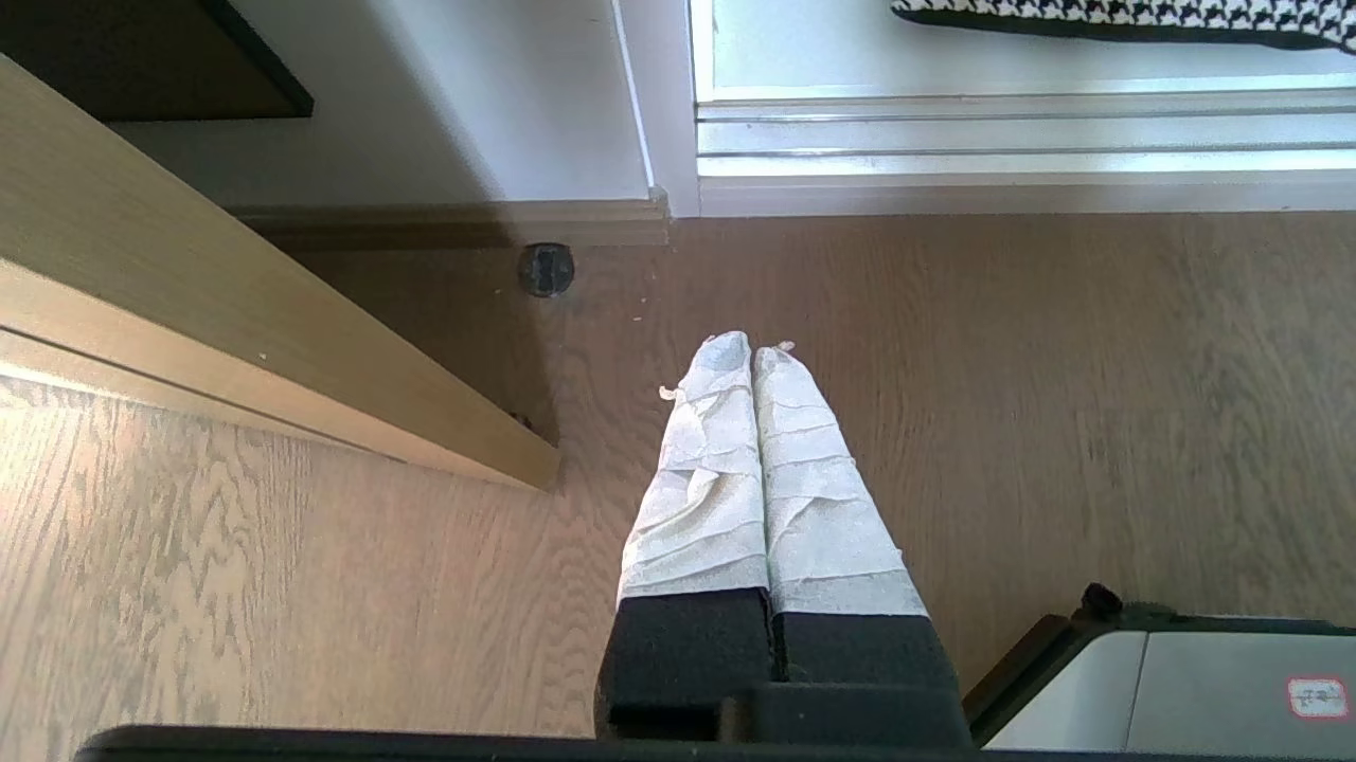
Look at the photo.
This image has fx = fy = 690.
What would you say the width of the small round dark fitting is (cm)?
6.1 centimetres
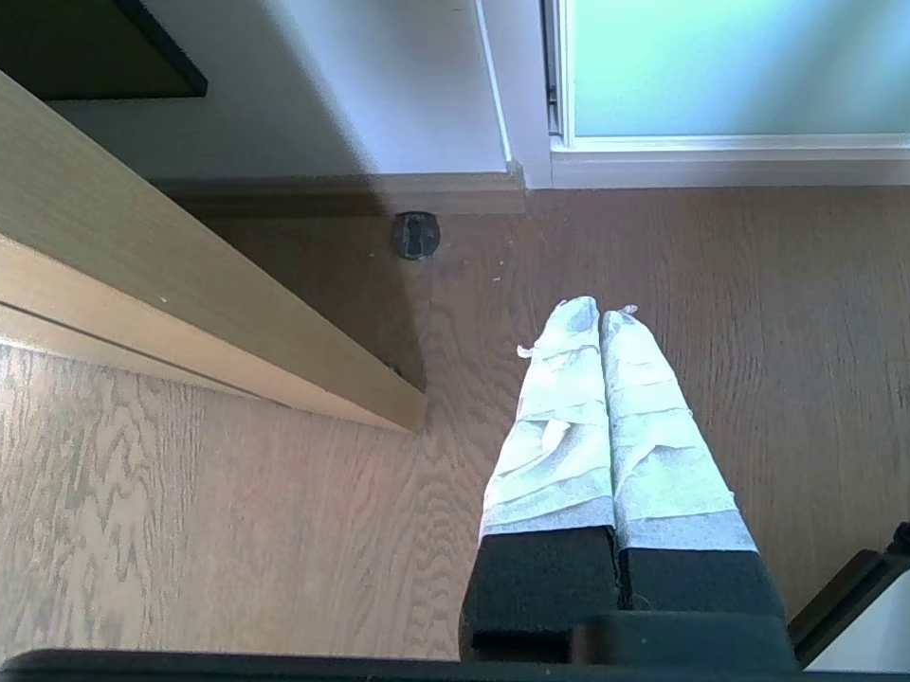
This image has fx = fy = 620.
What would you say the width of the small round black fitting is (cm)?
6.0 centimetres
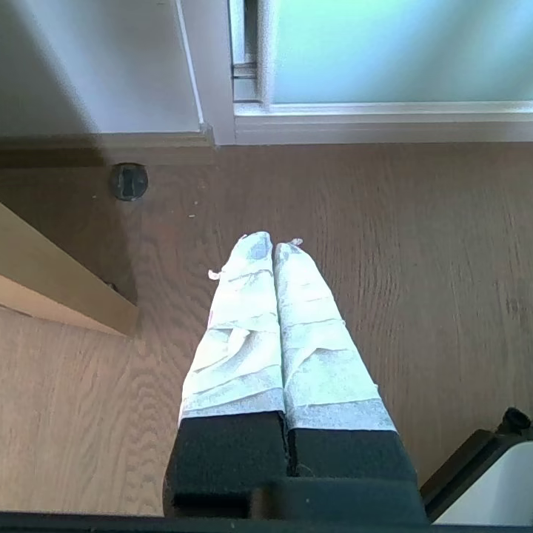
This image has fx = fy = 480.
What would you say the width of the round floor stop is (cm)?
6.1 centimetres
